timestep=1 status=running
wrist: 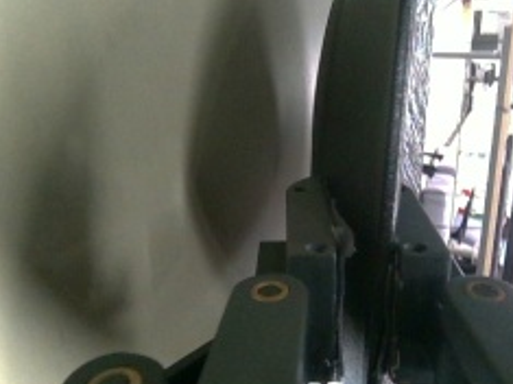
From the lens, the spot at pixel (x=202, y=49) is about 0.129 m away.
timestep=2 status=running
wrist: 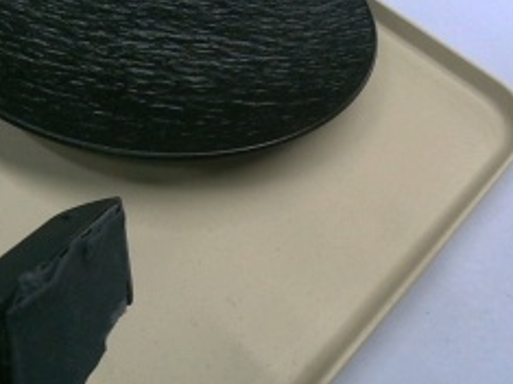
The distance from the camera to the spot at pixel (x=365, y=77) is 0.217 m.
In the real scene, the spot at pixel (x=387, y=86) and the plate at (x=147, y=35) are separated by 0.127 m, point to point.
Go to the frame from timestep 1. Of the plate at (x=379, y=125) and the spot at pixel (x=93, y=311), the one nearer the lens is the plate at (x=379, y=125).
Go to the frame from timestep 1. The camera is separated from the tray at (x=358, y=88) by 0.092 m.
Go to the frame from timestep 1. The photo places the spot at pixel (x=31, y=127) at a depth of 0.090 m.
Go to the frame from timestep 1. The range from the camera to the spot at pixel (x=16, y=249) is 0.092 m.
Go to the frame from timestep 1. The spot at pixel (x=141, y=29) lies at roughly 0.109 m from the camera.
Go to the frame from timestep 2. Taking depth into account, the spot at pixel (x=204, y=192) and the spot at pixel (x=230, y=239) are 0.024 m apart.
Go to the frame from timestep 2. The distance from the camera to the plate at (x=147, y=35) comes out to 0.237 m.
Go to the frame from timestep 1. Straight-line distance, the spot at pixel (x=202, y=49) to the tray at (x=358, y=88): 0.054 m.
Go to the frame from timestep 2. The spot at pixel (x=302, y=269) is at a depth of 0.183 m.
